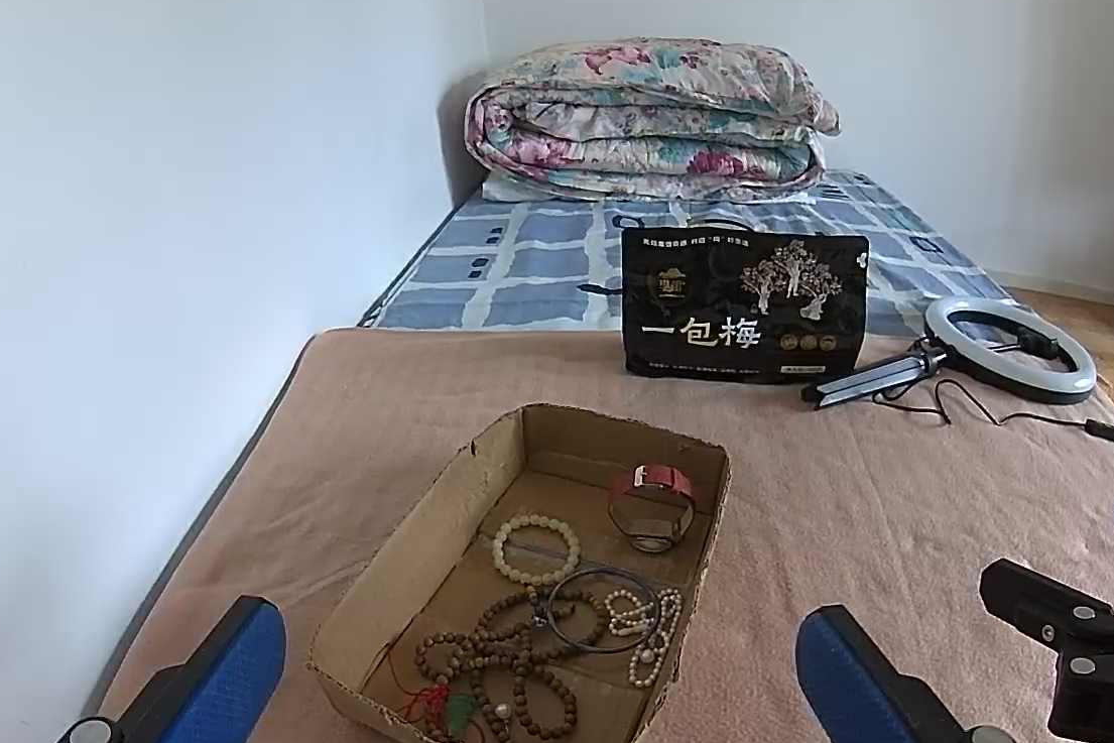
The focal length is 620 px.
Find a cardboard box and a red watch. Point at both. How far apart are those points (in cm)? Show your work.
Cardboard box: pixel (545, 460), depth ≈ 48.7 cm
Red watch: pixel (658, 482), depth ≈ 38.5 cm
Offset in the image plane ≈ 7.0 cm
Depth offset = 48.7 − 38.5 = 10.2 cm
Distance = √(offset in the image plane² + depth offset²) = √(7.0² + 10.2²) = 12.4 cm
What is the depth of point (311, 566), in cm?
42.2
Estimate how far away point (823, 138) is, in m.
1.445
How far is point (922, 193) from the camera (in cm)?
148.1
